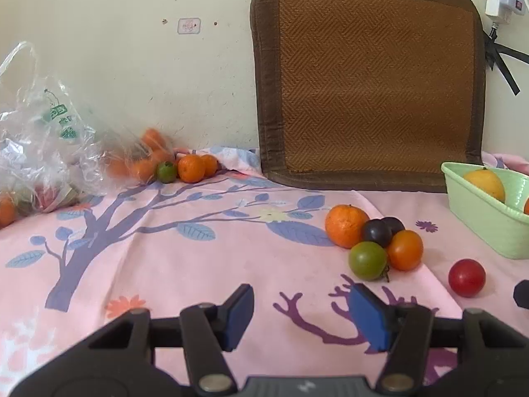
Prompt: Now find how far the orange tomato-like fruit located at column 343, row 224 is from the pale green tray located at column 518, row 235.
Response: Looks like 16.6 centimeters.

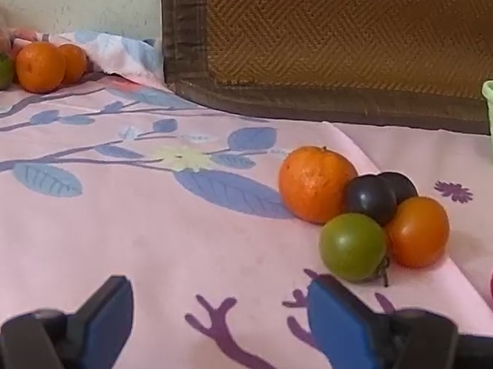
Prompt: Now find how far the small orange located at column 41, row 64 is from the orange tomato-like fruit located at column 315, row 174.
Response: Looks like 22.5 centimeters.

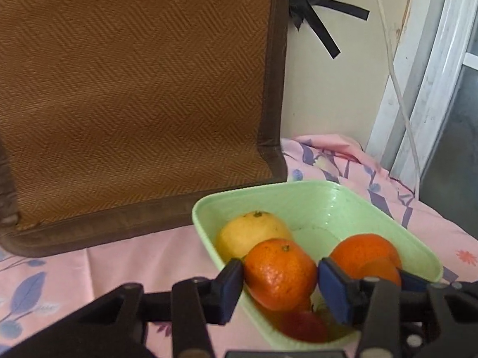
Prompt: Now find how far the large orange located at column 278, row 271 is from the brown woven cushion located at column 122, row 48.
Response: Looks like 26.7 centimeters.

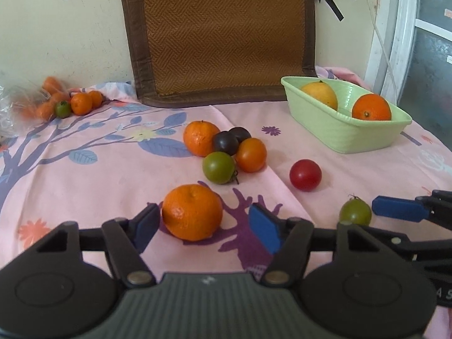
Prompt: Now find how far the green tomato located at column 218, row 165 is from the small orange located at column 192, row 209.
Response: Looks like 5.9 centimeters.

